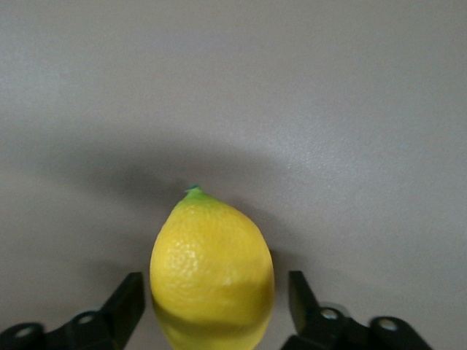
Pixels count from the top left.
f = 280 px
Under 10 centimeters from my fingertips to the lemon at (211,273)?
Yes.
